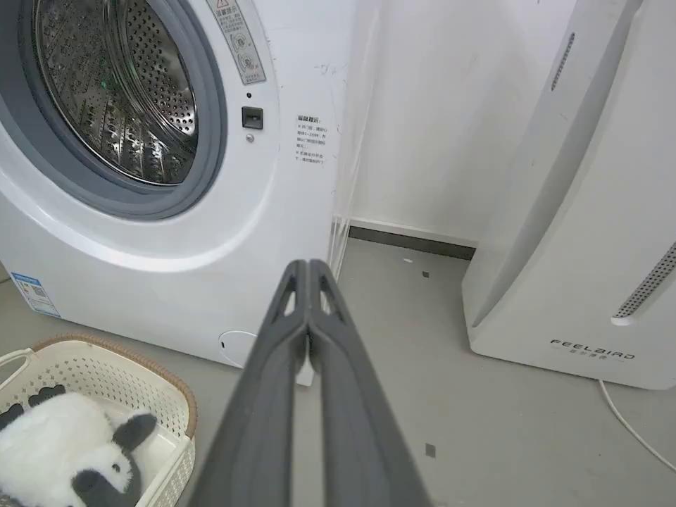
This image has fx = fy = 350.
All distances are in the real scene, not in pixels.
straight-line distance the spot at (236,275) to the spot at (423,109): 23.0 inches
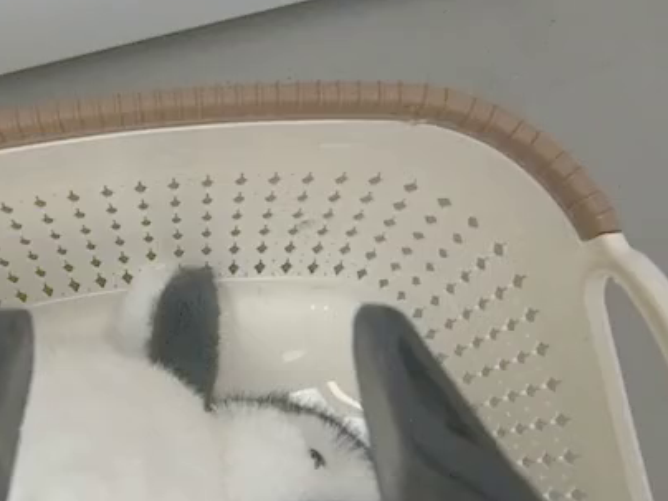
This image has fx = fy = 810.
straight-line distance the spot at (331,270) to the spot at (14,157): 6.4 inches
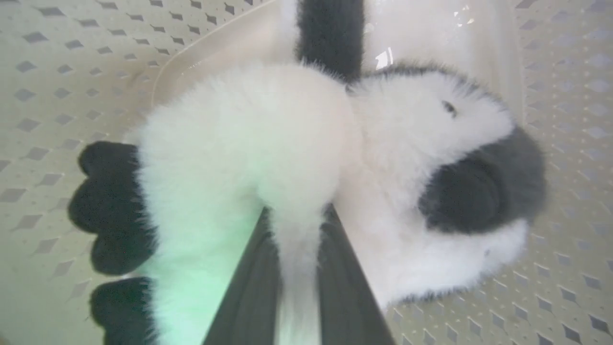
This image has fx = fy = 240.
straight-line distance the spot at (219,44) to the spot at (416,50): 5.3 inches
